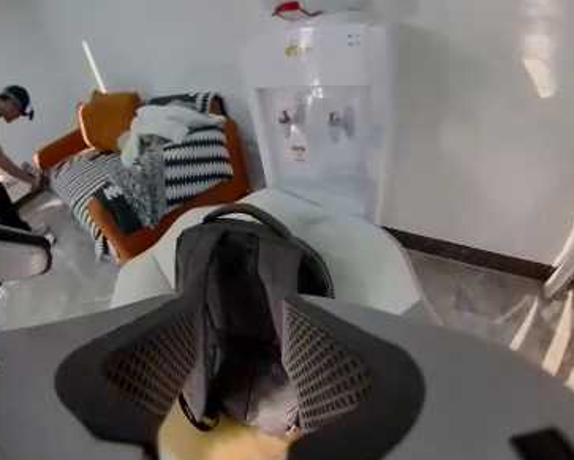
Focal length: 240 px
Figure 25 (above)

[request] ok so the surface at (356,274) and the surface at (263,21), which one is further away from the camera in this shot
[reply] Out of the surface at (356,274) and the surface at (263,21), the one further from the camera is the surface at (263,21).
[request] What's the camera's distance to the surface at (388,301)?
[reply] From the lens, the surface at (388,301) is about 391 millimeters away.
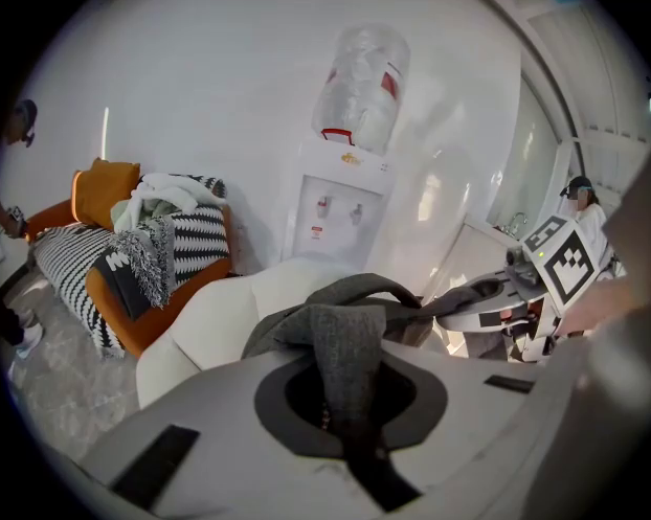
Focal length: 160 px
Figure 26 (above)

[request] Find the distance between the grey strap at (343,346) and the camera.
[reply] The grey strap at (343,346) is at a depth of 65 millimeters.
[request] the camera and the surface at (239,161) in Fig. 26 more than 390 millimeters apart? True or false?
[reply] True
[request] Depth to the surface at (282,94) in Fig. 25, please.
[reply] Looking through the camera, the surface at (282,94) in Fig. 25 is about 423 millimeters away.
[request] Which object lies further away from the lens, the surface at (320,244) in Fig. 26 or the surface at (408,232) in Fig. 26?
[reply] In terms of distance to the camera, between the surface at (320,244) in Fig. 26 and the surface at (408,232) in Fig. 26 the larger belongs to the surface at (408,232) in Fig. 26.
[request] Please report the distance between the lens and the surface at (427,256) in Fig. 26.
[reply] In camera coordinates, the surface at (427,256) in Fig. 26 has a depth of 907 millimeters.
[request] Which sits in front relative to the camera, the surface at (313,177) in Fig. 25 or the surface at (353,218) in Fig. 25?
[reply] Comparing the surface at (313,177) in Fig. 25 and the surface at (353,218) in Fig. 25, the smaller distance from the camera belongs to the surface at (353,218) in Fig. 25.
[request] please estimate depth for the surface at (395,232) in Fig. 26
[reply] The estimated depth of the surface at (395,232) in Fig. 26 from the camera is 813 millimeters.
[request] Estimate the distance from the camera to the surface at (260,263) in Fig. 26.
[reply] The z-distance from the camera to the surface at (260,263) in Fig. 26 is 852 millimeters.
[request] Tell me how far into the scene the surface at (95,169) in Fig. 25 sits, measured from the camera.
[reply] The surface at (95,169) in Fig. 25 sits 1025 millimeters from the camera.
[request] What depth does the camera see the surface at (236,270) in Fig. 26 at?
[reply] Seen from the camera, the surface at (236,270) in Fig. 26 lies at a depth of 863 millimeters.
